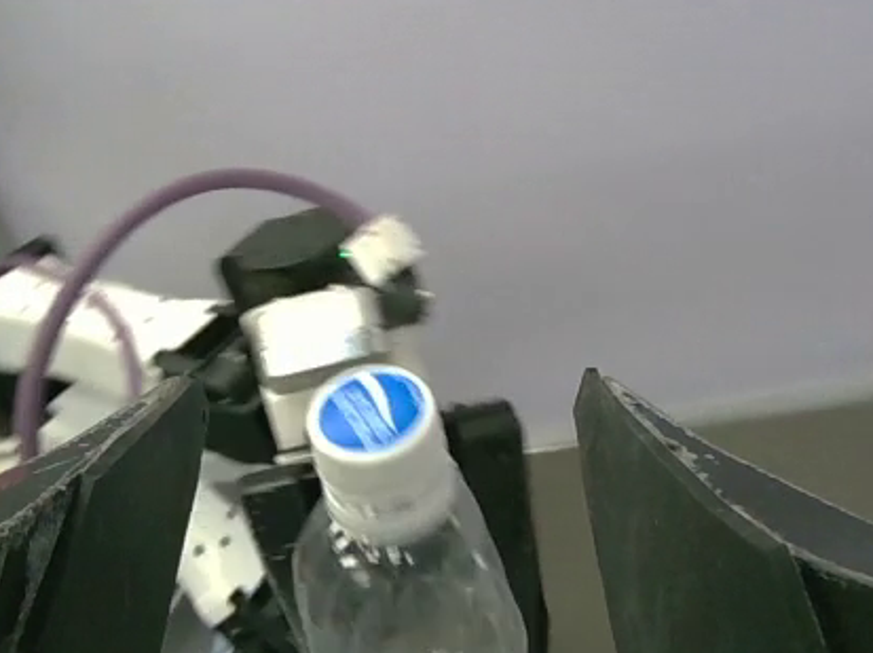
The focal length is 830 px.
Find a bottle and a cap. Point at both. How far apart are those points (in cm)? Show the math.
Bottle: at (415, 643), depth ≈ 20.6 cm
Cap: at (377, 434), depth ≈ 18.0 cm
Gap across the image ≈ 5.8 cm
Depth gap = 20.6 - 18.0 = 2.6 cm
Total distance = √(gap across the image² + depth gap²) = √(5.8² + 2.6²) = 6.4 cm
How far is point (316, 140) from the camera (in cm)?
75.1
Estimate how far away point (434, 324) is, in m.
0.863
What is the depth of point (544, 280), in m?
0.838
